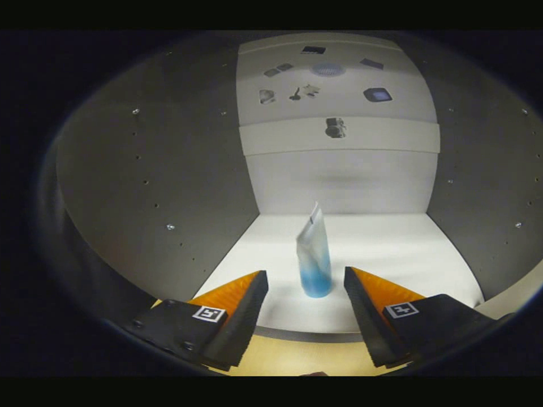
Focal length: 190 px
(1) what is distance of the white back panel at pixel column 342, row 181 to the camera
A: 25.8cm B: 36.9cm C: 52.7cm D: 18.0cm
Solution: B
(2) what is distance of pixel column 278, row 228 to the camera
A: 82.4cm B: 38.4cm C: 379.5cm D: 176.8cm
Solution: B
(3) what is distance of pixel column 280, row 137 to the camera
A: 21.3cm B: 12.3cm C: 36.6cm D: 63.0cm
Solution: C
